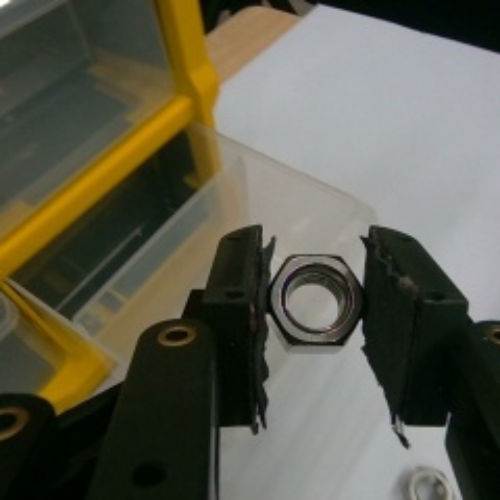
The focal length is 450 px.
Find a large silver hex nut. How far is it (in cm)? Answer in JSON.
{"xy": [323, 271], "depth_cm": 8.9}
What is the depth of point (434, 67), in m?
0.429
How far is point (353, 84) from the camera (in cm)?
42.1
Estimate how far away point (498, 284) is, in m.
0.292
